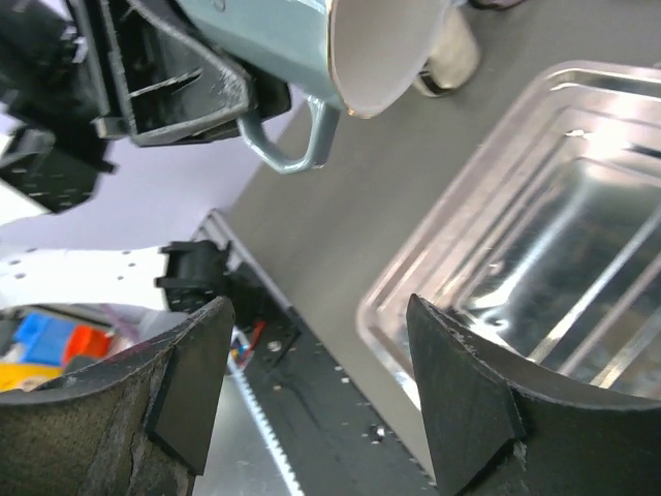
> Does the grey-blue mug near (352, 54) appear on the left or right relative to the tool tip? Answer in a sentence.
With respect to the fingers, the grey-blue mug near (352, 54) is located on the right.
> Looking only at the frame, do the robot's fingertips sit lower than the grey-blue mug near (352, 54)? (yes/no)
Yes.
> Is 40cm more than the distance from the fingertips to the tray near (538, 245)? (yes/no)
Yes.
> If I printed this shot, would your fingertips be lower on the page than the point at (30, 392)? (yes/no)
No.
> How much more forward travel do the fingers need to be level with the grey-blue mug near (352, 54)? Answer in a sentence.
The axial distance from the jaws to the grey-blue mug near (352, 54) is 2.5in.
